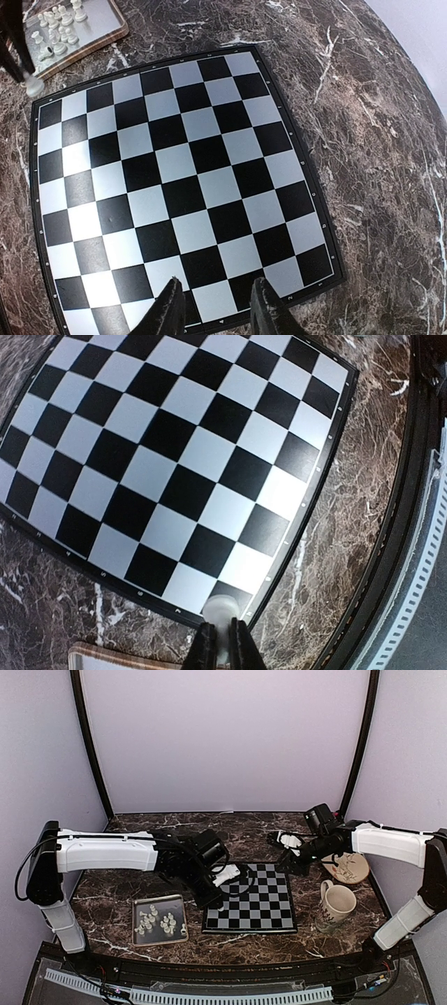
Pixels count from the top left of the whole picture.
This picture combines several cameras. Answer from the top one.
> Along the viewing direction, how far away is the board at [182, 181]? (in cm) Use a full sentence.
The camera depth at the board at [182, 181] is 20.8 cm.
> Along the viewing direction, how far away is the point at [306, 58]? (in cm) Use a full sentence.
The camera depth at the point at [306, 58] is 28.2 cm.
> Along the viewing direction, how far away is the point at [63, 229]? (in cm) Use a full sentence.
The camera depth at the point at [63, 229] is 18.7 cm.
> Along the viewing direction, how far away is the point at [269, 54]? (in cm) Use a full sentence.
The camera depth at the point at [269, 54] is 27.8 cm.
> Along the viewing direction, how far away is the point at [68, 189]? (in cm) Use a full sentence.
The camera depth at the point at [68, 189] is 19.7 cm.
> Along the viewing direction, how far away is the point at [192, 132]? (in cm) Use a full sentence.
The camera depth at the point at [192, 132] is 22.1 cm.
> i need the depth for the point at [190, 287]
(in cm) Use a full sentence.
In camera coordinates, the point at [190, 287] has a depth of 18.3 cm.
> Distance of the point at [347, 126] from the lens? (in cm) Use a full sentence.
Relative to the camera, the point at [347, 126] sits at a depth of 25.6 cm.
